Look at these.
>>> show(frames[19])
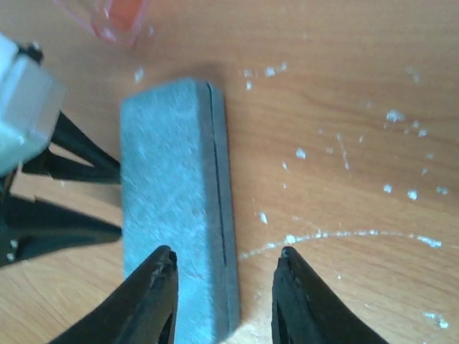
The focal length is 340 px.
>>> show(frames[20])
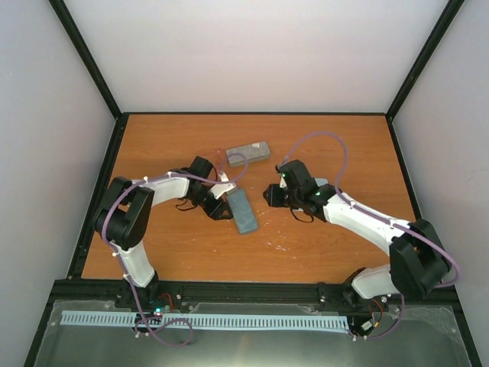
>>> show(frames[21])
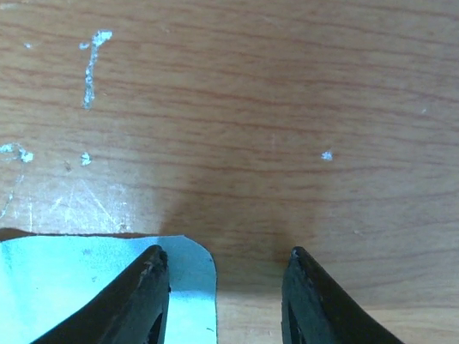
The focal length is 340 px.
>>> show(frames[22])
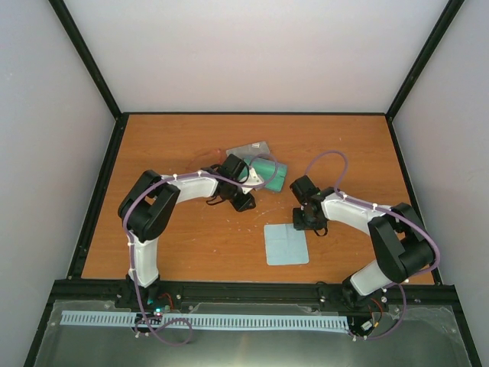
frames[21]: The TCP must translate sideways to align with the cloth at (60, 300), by 5 centimeters left.
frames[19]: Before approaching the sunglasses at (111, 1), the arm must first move 11 centimeters left and 5 centimeters up.
